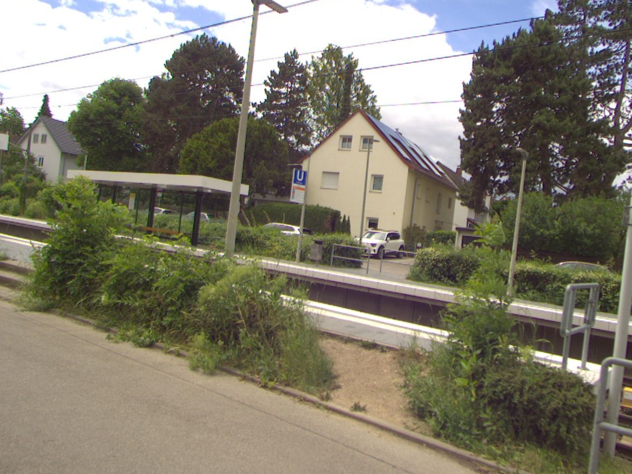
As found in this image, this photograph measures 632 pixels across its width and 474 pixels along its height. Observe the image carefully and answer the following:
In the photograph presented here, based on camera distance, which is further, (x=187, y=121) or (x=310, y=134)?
(x=310, y=134)

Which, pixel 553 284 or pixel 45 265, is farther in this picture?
pixel 553 284

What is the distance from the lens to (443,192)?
4370 cm

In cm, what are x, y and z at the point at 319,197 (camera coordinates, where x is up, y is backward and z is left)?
(280, -3992, -27)

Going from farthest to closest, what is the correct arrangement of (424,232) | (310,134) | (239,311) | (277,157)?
(310,134), (277,157), (424,232), (239,311)

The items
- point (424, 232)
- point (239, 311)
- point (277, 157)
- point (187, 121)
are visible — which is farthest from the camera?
point (187, 121)

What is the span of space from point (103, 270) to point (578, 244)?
73.0 ft

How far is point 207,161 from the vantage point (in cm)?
3753

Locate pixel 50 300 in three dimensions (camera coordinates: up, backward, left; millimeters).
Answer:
(-840, -7488, 3616)

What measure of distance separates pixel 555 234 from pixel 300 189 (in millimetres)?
12297

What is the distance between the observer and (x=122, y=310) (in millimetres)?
6989

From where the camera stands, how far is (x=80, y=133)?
164ft

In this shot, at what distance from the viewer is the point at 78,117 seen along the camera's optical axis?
49.2 m

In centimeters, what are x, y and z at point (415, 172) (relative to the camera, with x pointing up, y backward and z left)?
(440, -3757, -703)

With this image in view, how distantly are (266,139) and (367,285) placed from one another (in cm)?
2661

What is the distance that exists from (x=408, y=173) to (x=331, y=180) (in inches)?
239

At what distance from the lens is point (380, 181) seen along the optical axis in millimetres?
37804

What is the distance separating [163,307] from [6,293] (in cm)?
382

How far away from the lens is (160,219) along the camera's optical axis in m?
28.7

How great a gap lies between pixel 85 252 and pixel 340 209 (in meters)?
31.8

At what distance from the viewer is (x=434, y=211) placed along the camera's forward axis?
4215 centimetres

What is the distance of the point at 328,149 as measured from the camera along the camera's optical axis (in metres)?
39.8

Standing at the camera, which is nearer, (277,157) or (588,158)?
(588,158)
